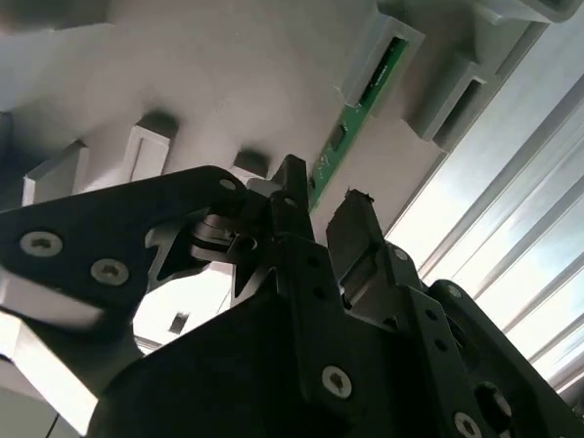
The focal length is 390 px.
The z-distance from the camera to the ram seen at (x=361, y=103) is 6 in.
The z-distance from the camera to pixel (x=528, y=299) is 10 in.
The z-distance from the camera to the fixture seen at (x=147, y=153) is 7 in.
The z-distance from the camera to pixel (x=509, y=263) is 9 in.
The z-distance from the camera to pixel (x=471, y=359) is 4 in.
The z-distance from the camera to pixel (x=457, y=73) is 6 in.
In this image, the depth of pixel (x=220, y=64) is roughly 7 in.
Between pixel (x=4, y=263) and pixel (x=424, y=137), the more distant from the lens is pixel (x=424, y=137).
